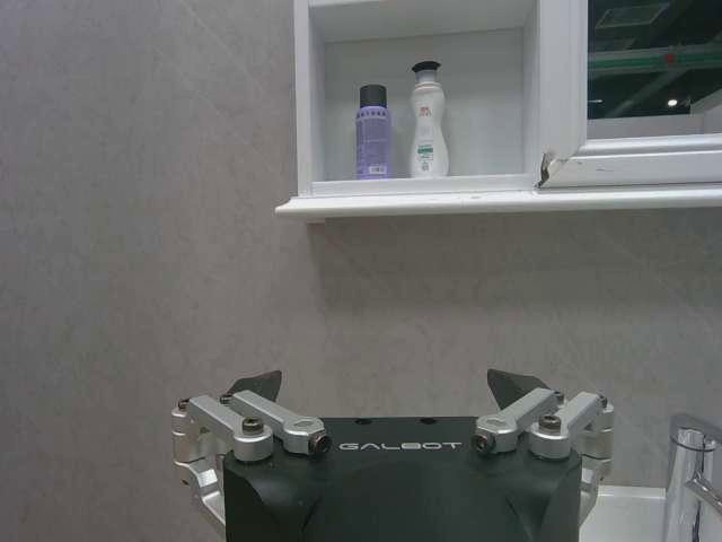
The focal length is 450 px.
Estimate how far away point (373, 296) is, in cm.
62.2
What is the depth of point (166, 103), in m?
0.65
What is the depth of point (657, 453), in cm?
59.1
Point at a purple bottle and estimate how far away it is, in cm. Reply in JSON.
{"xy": [372, 132], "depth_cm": 55.2}
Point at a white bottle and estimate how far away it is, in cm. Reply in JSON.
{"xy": [425, 121], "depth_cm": 54.0}
